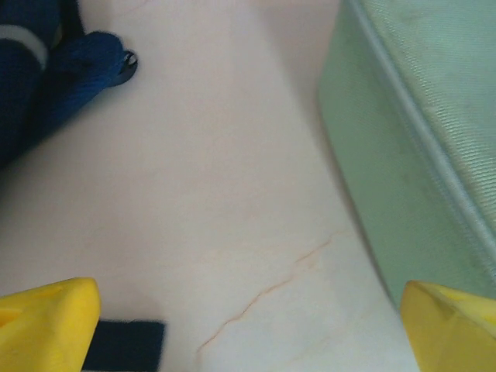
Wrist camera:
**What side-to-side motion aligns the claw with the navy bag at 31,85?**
left 0.14 m

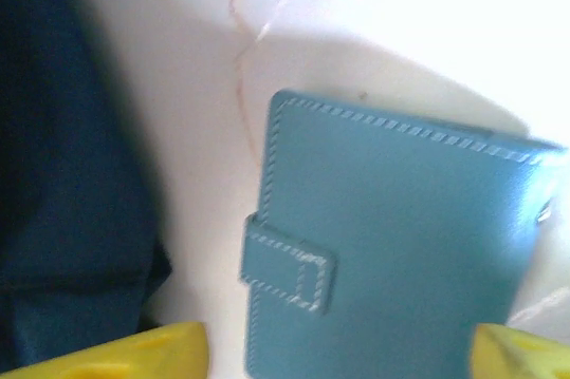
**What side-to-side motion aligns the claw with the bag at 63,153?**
left 0.09 m

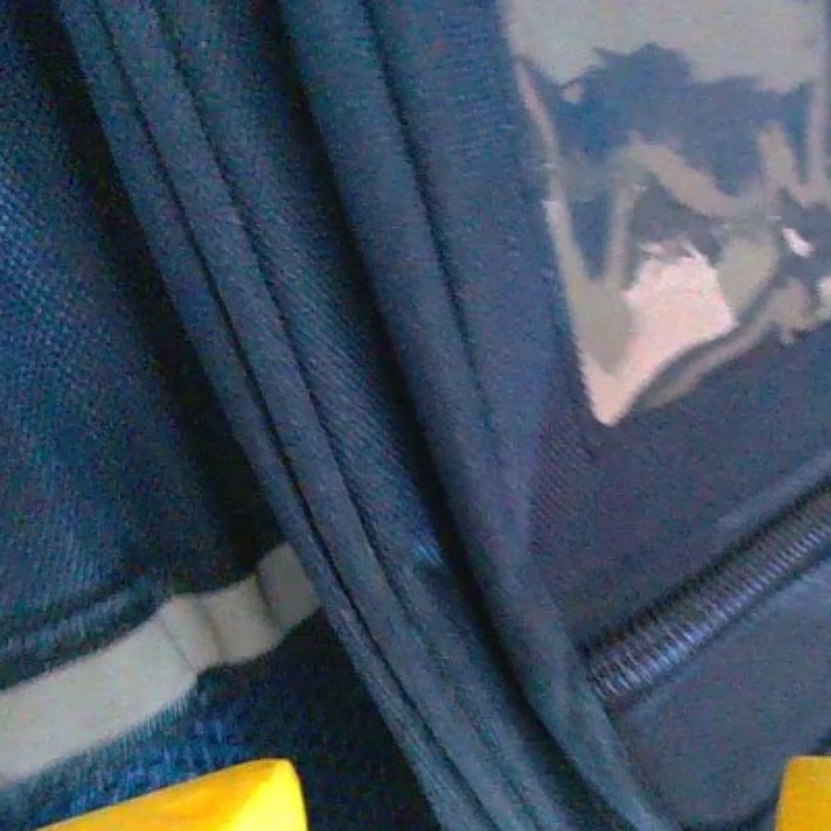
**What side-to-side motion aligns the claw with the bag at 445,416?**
left 0.01 m

